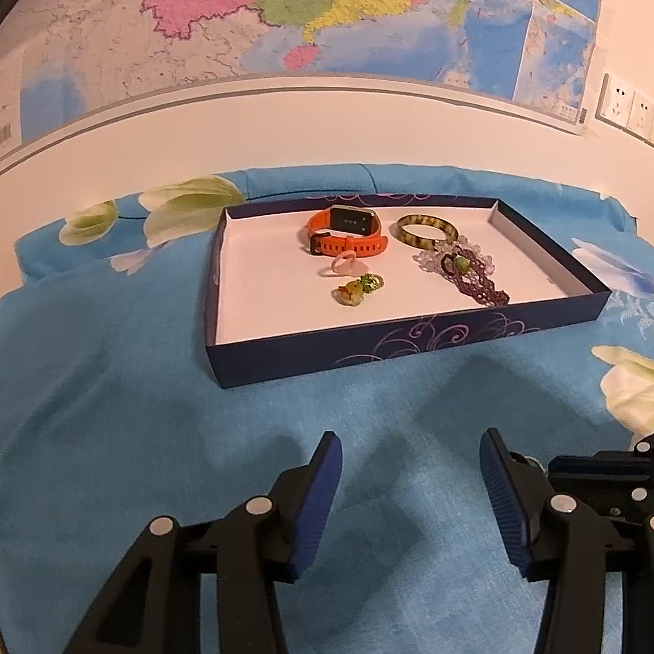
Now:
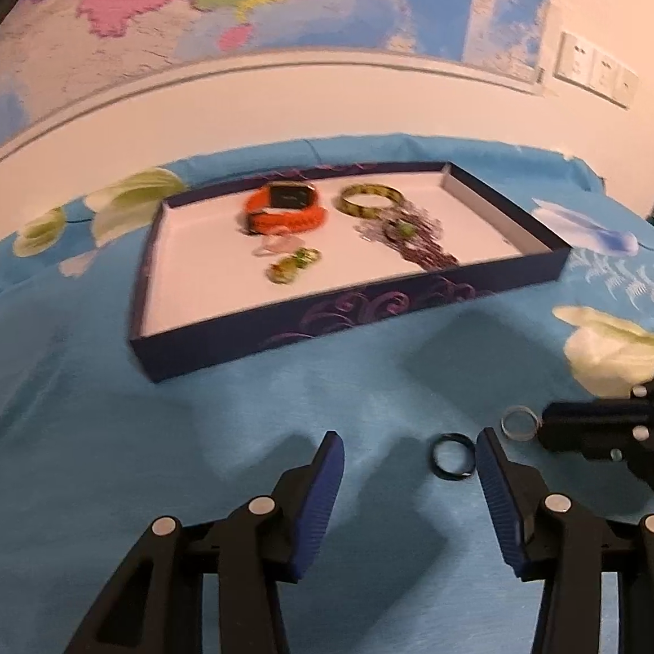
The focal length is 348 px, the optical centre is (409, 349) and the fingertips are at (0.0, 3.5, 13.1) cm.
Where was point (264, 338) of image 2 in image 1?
[340, 357]
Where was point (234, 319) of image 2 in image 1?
[311, 337]
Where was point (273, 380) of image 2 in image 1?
[345, 397]
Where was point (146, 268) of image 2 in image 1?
[215, 276]
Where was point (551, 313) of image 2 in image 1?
[590, 351]
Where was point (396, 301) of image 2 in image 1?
[459, 333]
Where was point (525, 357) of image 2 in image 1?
[567, 390]
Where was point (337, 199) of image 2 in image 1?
[395, 228]
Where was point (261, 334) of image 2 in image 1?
[338, 354]
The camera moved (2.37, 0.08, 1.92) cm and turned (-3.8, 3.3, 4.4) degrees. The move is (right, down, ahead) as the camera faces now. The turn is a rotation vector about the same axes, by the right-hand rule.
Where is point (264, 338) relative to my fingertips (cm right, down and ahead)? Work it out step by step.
Same point in image 1: (340, 357)
Lens distortion: too large to triangulate
Depth by eye ≈ 16.5 cm
Right of the camera ≈ -7.3 cm
Down from the camera ≈ -0.6 cm
Offset = (right, down, depth) - fingertips = (-7.3, -0.6, 16.5) - (0.0, 3.5, 13.1) = (-7.3, -4.1, 3.4) cm
Would closing now pinch that exact spot? no
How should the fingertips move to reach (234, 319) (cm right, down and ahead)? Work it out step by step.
Same point in image 1: (311, 337)
Lens distortion: too large to triangulate
Depth by eye ≈ 14.7 cm
Right of the camera ≈ -8.2 cm
Down from the camera ≈ -1.4 cm
Offset = (right, down, depth) - fingertips = (-8.2, -1.4, 14.7) - (0.0, 3.5, 13.1) = (-8.2, -4.9, 1.6) cm
Would closing now pinch that exact spot? no
